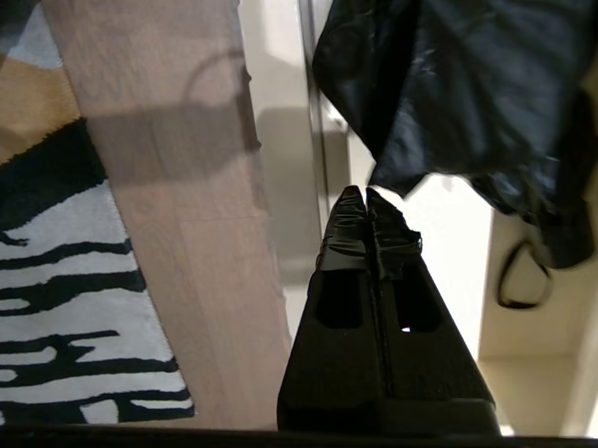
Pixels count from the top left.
Q1. does the spot at pixel (156, 364) exceed 2000 millimeters in distance from the camera
(yes/no)
A1. No.

Q2. Length of the straight line joining the spot at pixel (501, 234) and the spot at pixel (117, 274)?
A2. ~601 millimeters.

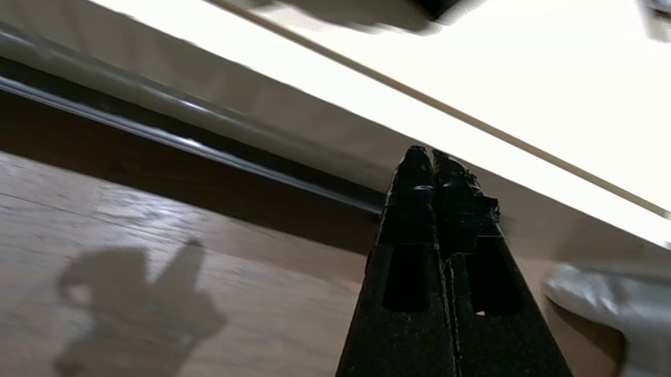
Q3. does the spot at pixel (623, 343) exceed 2000 millimeters in distance from the camera
(yes/no)
A3. No.

Q4. Length of the straight line joining the spot at pixel (248, 227) and the spot at pixel (75, 265)?
A4. ~185 millimeters.

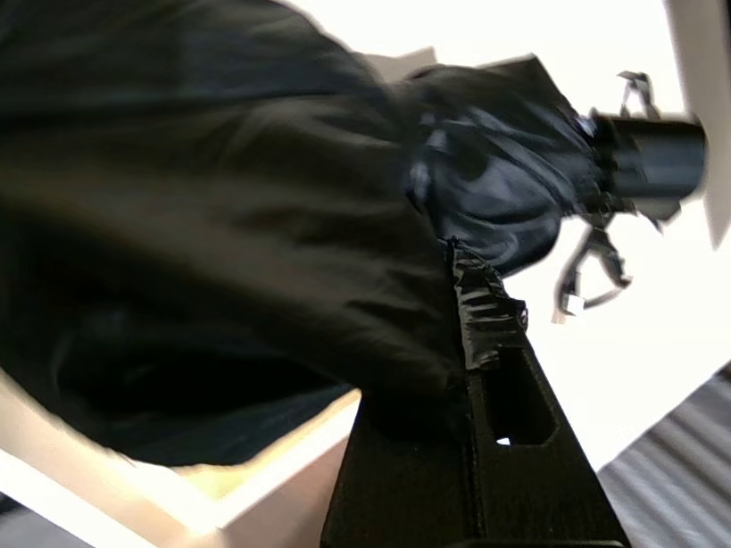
Q5. does the spot at pixel (685, 304) exceed 800 millimeters in distance from the camera
(yes/no)
A5. No.

Q6. Length of the straight line joining the spot at pixel (433, 21) and the spot at pixel (153, 525)?
A6. ~311 millimeters.

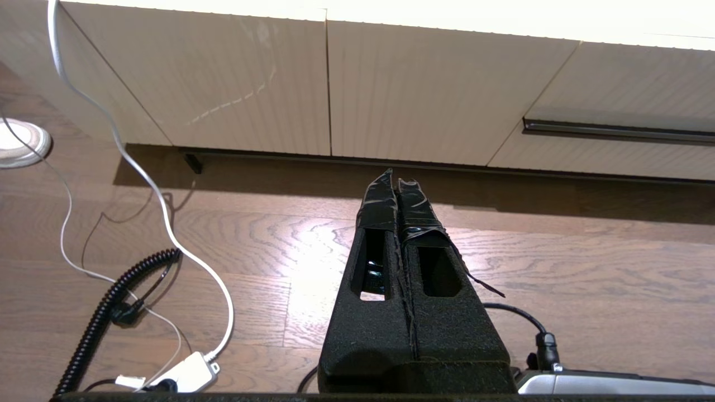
Q7. does the spot at pixel (496, 238) exceed 1000 millimeters in distance from the camera
(yes/no)
A7. No.

Q8. Length of the straight line joining the spot at pixel (184, 290) and the spot at pixel (176, 160)?
A8. ~298 millimeters.

